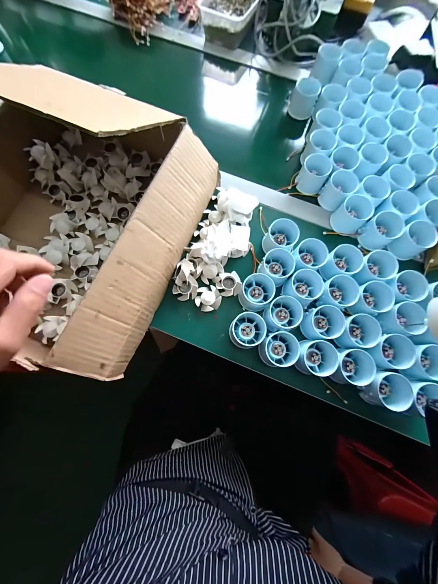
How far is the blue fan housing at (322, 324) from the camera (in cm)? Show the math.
Opposite edges: (299, 325), (345, 324)
Actual span ≈ 7.4 cm
Span in pixels = √((345 − 299)² + (325 − 324)²) = 46 px
Focal length ≈ 250 px
Distance = focal length × actual span / span in pixels = 250 × 7.4 / 46 = 40.2 cm
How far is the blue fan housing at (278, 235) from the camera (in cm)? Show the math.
Opposite edges: (263, 236), (299, 236)
Actual span ≈ 6.3 cm
Span in pixels = 299 − 263 = 36 px
Distance = focal length × actual span / span in pixels = 250 × 6.3 / 36 = 43.8 cm
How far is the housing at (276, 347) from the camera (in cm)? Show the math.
Opposite edges: (258, 349), (300, 349)
Actual span ≈ 6.7 cm
Span in pixels = 300 − 258 = 42 px
Distance = focal length × actual span / span in pixels = 250 × 6.7 / 42 = 39.9 cm
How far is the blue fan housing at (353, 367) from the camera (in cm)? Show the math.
Opposite edges: (330, 375), (375, 375)
Actual span ≈ 6.9 cm
Span in pixels = 375 − 330 = 45 px
Distance = focal length × actual span / span in pixels = 250 × 6.9 / 45 = 38.3 cm
